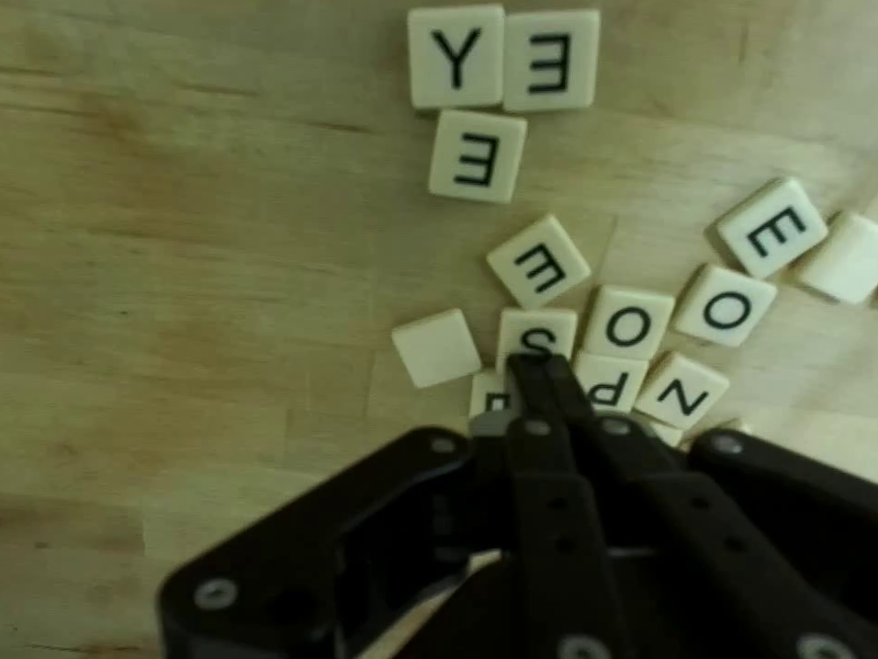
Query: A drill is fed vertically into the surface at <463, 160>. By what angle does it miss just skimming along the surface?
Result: 89°
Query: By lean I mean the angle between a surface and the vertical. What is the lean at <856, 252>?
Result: 89°
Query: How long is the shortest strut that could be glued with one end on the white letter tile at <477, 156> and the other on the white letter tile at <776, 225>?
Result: 48 mm
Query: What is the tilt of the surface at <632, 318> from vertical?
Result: 89°
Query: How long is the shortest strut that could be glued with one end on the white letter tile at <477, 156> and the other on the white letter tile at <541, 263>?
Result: 10 mm
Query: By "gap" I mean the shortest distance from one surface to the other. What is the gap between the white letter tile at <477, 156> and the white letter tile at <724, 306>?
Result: 51 mm
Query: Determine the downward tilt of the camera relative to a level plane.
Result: 58°
